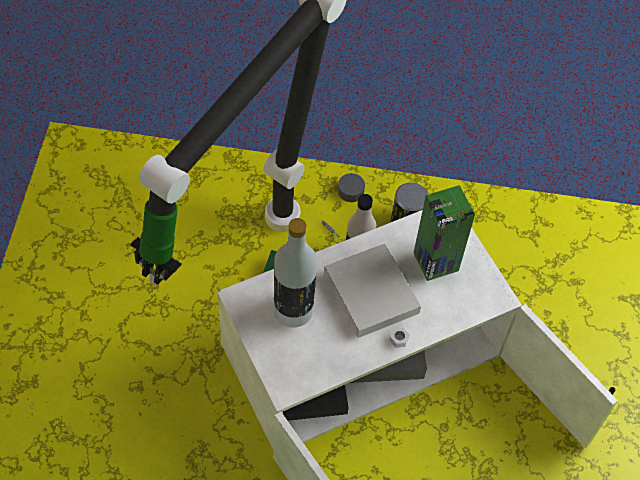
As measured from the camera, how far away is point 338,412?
7.555 ft

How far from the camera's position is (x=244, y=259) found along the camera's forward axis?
8.236 feet

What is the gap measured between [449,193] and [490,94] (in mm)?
1823

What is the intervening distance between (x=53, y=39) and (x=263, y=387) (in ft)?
7.095

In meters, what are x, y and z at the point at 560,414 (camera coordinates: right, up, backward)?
(0.484, -0.351, -2.321)

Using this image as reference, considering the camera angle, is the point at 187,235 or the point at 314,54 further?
the point at 187,235

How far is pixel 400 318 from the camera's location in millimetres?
2187

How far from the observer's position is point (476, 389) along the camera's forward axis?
7.778 ft

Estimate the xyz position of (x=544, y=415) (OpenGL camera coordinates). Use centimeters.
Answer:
(45.7, -35.7, -234.7)

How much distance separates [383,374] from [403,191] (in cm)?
41.2

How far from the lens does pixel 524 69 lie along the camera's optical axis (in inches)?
154.33

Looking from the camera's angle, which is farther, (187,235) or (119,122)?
(119,122)

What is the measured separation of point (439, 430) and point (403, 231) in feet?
1.337

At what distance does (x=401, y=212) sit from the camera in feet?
8.160

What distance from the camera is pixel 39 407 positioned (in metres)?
2.309

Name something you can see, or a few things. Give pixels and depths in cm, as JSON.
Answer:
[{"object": "bottle", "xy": [295, 278], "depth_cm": 202.3}, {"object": "box", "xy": [371, 290], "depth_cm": 219.6}]

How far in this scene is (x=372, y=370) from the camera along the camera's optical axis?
7.035 ft
